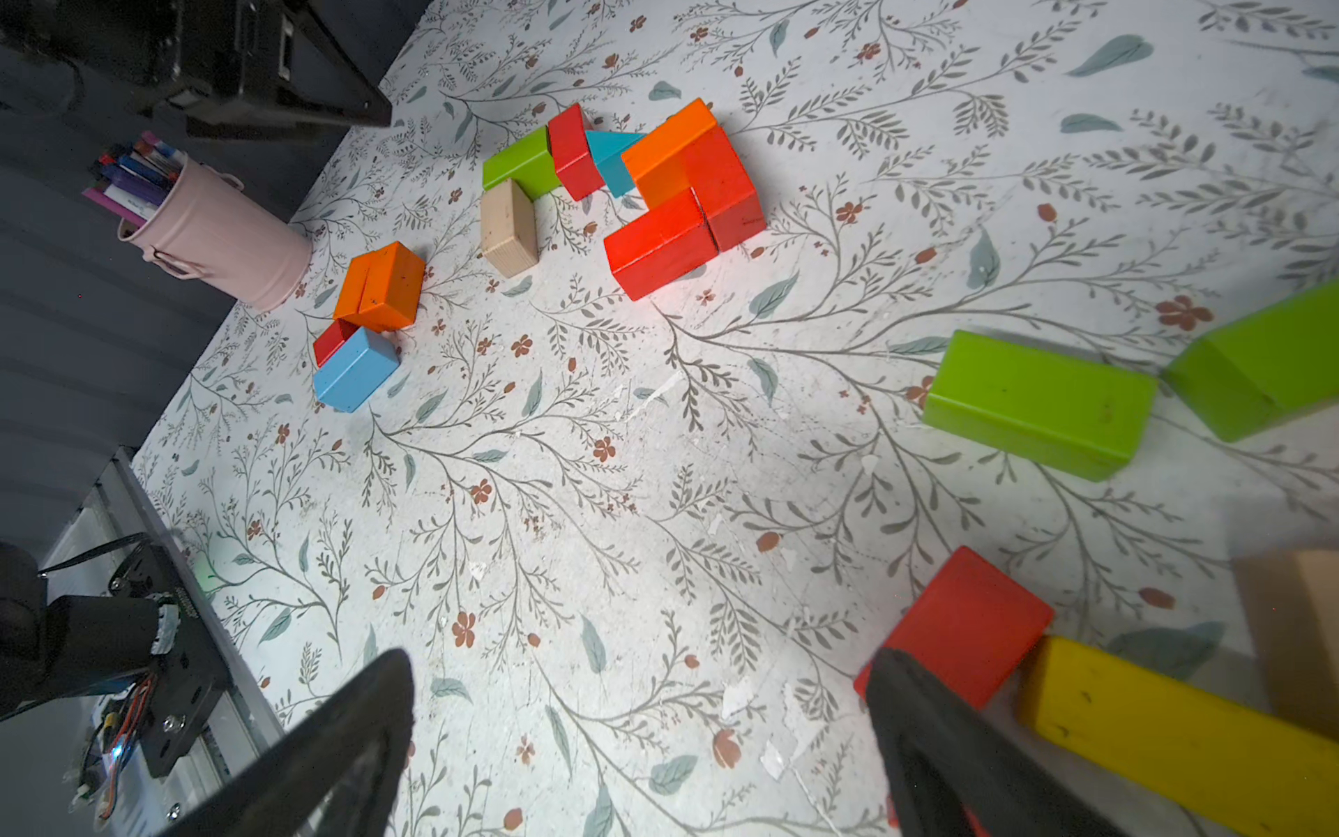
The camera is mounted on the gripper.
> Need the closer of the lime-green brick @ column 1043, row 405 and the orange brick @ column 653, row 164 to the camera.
Pretty sure it's the lime-green brick.
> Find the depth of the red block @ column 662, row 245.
267 mm.
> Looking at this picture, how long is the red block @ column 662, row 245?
Estimated 59 mm.
